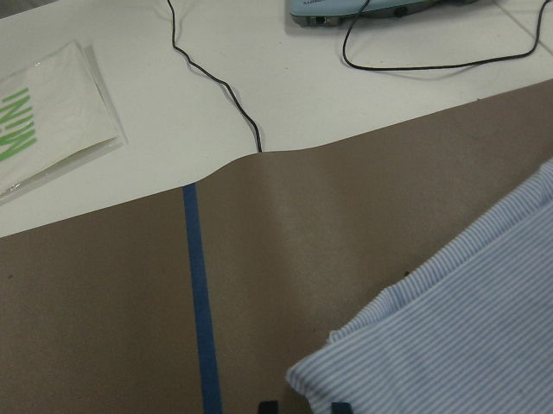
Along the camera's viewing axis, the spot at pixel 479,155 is 0.27 m out.
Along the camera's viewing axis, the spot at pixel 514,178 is 0.25 m out.
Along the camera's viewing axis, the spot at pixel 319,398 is 0.17 m out.
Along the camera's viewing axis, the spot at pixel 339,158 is 0.29 m out.
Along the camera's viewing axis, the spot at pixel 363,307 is 0.22 m out.
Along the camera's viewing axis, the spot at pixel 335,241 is 0.25 m out.
